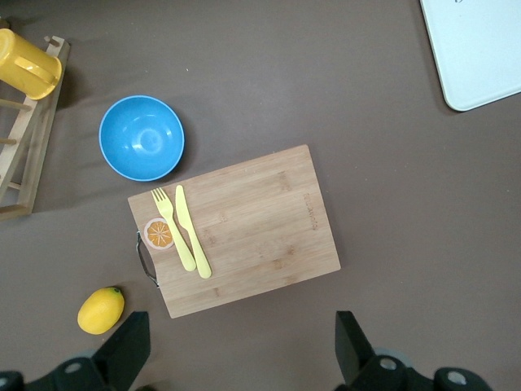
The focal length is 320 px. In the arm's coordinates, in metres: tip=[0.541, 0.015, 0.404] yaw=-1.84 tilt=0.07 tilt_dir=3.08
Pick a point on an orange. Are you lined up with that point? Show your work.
Orange: pixel (158, 235)
Where the gripper would land: (253, 198)
Gap right in the image ≈ -0.170 m
Gap up in the image ≈ -0.061 m
Image right, in the arm's axes = (cos(yaw), sin(yaw)) = (cos(-1.84), sin(-1.84)) = (-0.266, -0.964)
Image up, in the arm's axes = (-sin(yaw), cos(yaw)) = (0.964, -0.266)
Move = gap right * image right + gap up * image up = -0.170 * (-0.266, -0.964) + (-0.061) * (0.964, -0.266) = (-0.014, 0.180) m
New position = tip + move = (0.541, 0.015) + (-0.014, 0.180) = (0.527, 0.195) m
Length of the move = sqrt((-0.014)^2 + 0.180^2) = 0.181 m
Lined up (within 0.02 m)? 0.181 >= 0.02, so no
